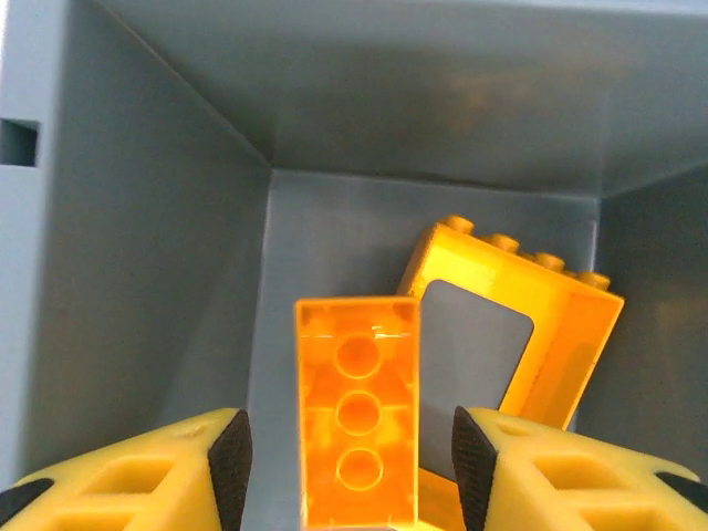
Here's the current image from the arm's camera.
In camera coordinates, the point at (269, 376) has a depth of 17.5 centimetres.
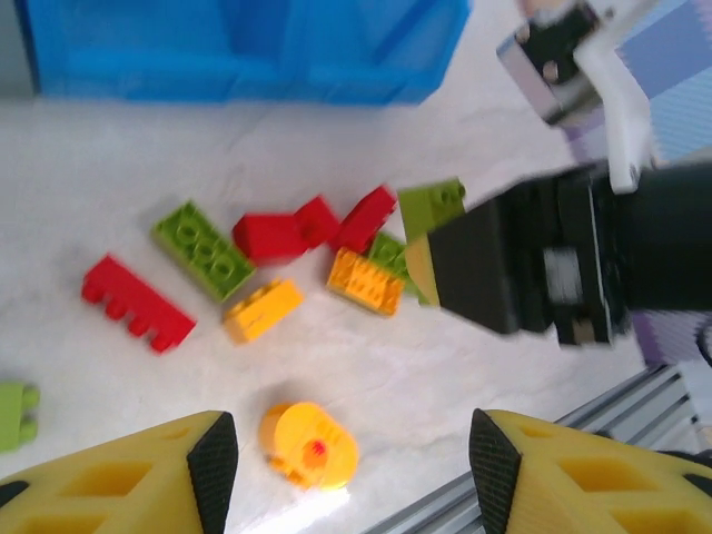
In camera coordinates, the round yellow lego near (309, 446) has a depth of 27.3 centimetres.
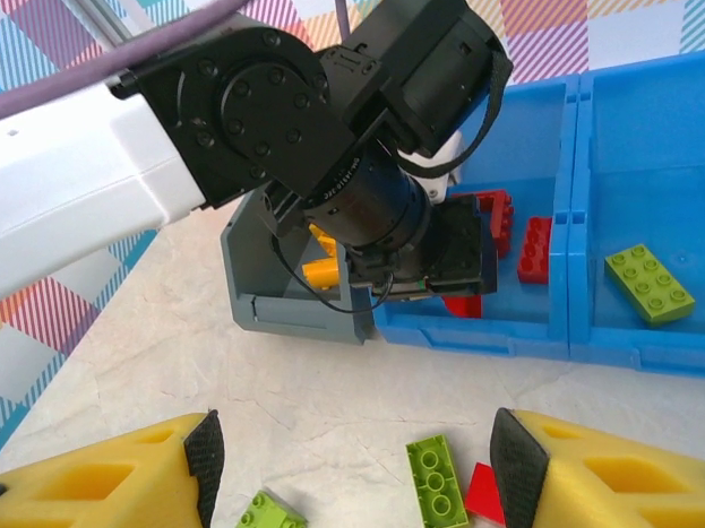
In camera coordinates, the point at (266, 372) has a depth of 47.7 centimetres.
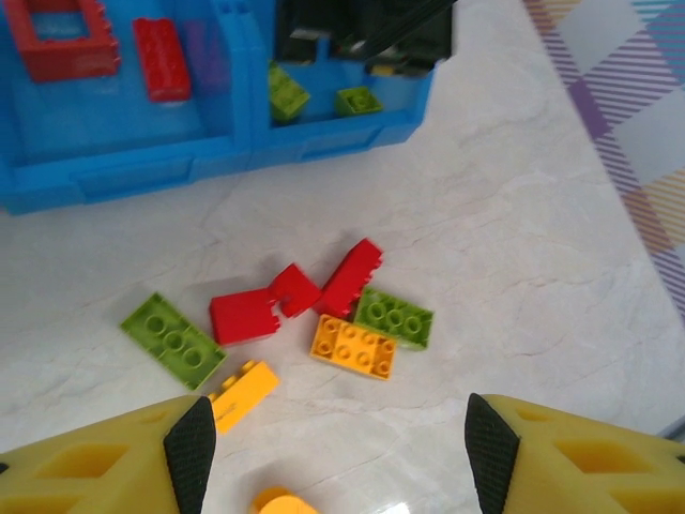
In camera coordinates, the orange brick near (353, 348) has a depth of 31.0 centimetres.
